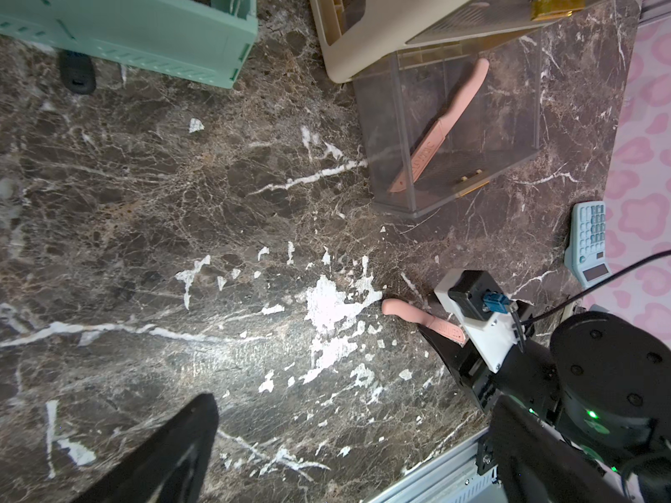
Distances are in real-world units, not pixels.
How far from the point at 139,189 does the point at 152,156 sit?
0.075 ft

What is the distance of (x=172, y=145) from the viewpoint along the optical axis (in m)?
0.205

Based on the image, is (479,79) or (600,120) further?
(600,120)

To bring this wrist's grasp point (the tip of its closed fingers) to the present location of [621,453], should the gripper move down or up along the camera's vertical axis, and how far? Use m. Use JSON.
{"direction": "down", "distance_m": 0.061}

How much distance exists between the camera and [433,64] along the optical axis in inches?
11.30

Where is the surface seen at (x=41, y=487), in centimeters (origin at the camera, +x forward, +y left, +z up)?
(20.8, 20.4, -15.5)

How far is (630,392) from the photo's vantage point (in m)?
0.155

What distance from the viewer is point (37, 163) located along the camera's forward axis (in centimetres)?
17.8

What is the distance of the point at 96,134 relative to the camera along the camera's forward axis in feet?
0.614

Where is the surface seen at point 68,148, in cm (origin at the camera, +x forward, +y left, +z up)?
(18.3, 16.3, 6.0)

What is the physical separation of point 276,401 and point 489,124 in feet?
1.287

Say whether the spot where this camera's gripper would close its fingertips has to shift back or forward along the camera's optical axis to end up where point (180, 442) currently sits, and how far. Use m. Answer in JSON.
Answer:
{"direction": "back", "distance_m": 0.017}

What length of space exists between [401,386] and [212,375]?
0.761ft

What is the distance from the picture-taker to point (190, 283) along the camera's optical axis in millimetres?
227

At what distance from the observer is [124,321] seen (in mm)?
212

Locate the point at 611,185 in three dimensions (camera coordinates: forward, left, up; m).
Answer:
(0.604, -0.632, 0.141)

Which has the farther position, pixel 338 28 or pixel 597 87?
pixel 597 87

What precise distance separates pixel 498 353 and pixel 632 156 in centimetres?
64.8

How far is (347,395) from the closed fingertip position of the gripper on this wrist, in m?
0.248

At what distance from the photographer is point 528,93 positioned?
1.219 feet

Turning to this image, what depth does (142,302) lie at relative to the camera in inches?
8.48

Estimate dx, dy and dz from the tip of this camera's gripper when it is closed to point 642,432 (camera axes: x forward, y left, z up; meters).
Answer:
(0.053, -0.168, -0.046)

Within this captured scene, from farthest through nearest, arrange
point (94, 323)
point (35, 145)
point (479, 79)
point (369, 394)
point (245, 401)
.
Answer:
1. point (369, 394)
2. point (479, 79)
3. point (245, 401)
4. point (94, 323)
5. point (35, 145)

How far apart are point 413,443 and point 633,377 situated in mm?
308

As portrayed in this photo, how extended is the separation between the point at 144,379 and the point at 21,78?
0.195 meters

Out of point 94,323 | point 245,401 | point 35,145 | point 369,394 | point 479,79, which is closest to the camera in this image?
point 35,145

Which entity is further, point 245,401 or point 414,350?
point 414,350
